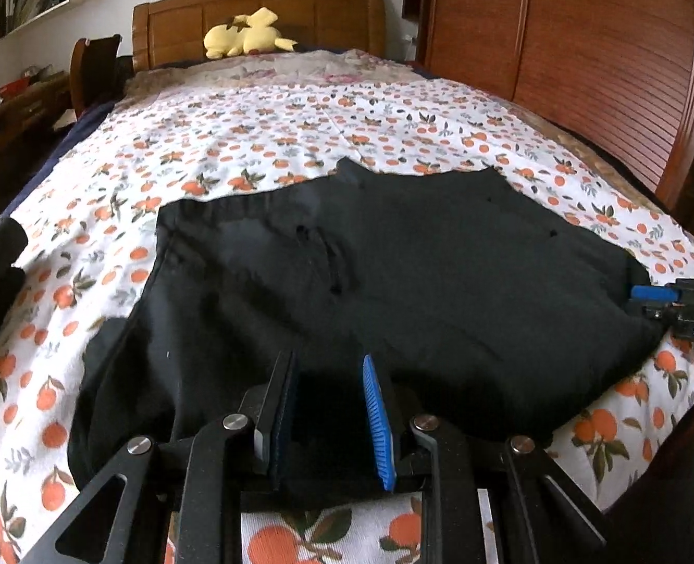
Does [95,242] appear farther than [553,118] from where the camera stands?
No

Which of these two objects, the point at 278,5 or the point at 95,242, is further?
the point at 278,5

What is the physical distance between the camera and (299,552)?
0.360 feet

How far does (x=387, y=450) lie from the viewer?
7.3 centimetres

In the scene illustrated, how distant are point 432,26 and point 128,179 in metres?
1.849

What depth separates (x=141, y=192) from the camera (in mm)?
359

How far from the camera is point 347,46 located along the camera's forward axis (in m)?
1.426

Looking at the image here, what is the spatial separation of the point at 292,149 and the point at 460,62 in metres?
1.436

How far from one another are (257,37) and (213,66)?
26.2cm

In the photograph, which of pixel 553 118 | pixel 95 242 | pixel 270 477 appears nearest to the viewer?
pixel 270 477

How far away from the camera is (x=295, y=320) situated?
0.191m

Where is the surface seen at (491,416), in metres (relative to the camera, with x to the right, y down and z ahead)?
(0.077, 0.070, 0.148)

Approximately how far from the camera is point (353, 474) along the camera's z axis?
0.426 ft

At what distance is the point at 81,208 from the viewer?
1.088 feet

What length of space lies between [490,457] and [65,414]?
0.789 feet

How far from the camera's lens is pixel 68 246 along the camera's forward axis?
0.270 m

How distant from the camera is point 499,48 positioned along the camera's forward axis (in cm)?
102.9

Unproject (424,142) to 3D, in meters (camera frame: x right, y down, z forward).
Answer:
(0.141, -0.248, 0.533)

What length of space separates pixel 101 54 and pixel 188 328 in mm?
1286

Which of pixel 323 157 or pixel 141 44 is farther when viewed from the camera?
pixel 141 44

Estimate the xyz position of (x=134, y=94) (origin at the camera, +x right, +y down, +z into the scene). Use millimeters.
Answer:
(-852, -767, 945)

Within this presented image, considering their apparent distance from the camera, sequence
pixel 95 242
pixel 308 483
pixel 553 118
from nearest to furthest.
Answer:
pixel 308 483
pixel 95 242
pixel 553 118

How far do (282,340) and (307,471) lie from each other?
0.245 feet
